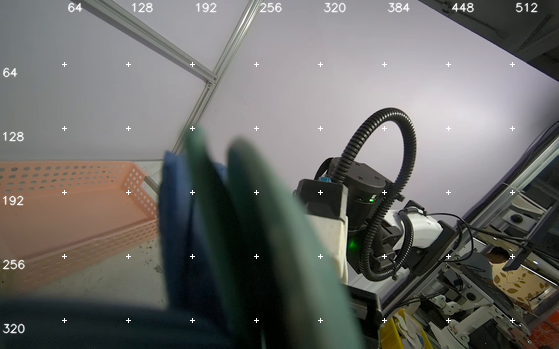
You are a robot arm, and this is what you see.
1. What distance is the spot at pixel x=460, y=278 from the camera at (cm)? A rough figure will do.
72
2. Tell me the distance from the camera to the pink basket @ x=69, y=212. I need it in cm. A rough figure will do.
43
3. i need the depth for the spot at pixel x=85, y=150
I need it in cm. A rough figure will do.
57
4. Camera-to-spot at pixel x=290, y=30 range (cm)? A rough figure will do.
73
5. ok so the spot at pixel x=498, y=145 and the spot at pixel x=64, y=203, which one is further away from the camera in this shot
spot at pixel x=498, y=145
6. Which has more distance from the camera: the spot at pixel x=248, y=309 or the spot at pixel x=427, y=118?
spot at pixel x=427, y=118
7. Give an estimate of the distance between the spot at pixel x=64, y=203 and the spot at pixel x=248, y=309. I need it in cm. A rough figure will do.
59
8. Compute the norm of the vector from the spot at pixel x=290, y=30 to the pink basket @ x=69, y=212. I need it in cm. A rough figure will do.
82
